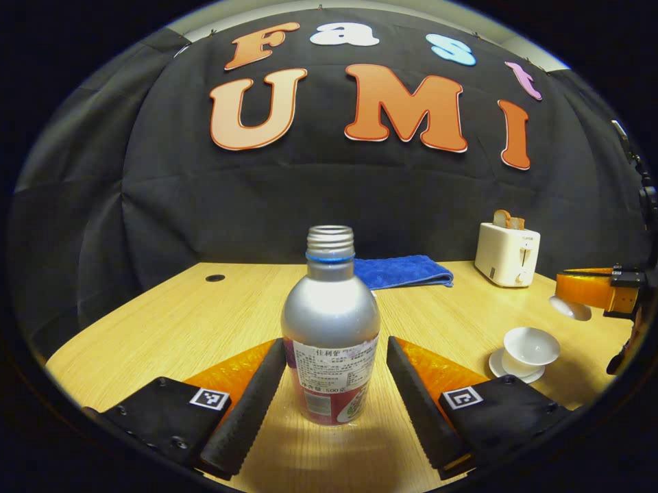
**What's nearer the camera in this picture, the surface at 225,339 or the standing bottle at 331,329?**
the standing bottle at 331,329

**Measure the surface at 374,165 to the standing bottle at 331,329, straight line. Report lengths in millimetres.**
around 522 millimetres

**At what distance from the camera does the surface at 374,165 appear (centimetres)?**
around 52 centimetres

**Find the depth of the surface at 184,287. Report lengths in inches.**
around 17 inches

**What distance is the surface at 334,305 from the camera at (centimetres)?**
around 11 centimetres

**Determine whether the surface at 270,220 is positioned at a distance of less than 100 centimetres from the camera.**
yep

